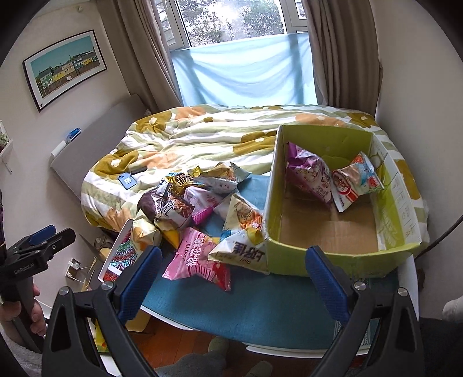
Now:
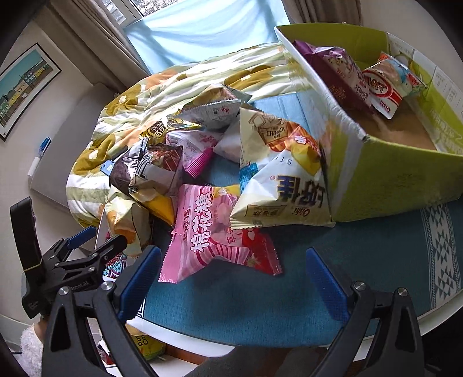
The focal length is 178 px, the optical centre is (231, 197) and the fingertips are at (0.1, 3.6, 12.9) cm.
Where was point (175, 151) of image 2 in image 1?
[190, 207]
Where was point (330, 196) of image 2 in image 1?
[265, 257]
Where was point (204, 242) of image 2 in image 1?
[193, 262]
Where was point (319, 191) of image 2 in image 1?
[258, 253]
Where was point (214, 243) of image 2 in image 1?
[198, 264]
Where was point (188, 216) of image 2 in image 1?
[188, 247]
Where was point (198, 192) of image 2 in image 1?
[197, 235]
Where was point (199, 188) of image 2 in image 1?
[198, 233]
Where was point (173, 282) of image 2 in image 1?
[170, 279]
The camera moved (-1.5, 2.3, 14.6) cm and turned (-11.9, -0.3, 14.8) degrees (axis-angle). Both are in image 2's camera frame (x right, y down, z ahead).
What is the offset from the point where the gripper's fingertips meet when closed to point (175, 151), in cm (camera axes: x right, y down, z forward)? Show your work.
In image 1: (190, 207)
Lens distortion: too large to triangulate
Depth ~ 19.6 cm
Right of the camera ~ -6.5 cm
Down from the camera ~ -5.4 cm
From the fingertips = (right, down, depth) - fingertips = (-6.5, -5.4, 19.6) - (0.1, 3.6, 12.9) = (-6.6, -9.0, 6.7) cm
Between the fingers? no
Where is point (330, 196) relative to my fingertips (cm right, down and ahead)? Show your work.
In image 1: (265, 257)
Lens distortion: too large to triangulate
Depth ~ 13.6 cm
Right of the camera ~ 8.5 cm
Down from the camera ~ -0.1 cm
From the fingertips = (right, down, depth) - fingertips = (8.5, -0.1, 13.6) - (0.1, 3.6, 12.9) = (8.4, -3.7, 0.7) cm
Between the fingers? no
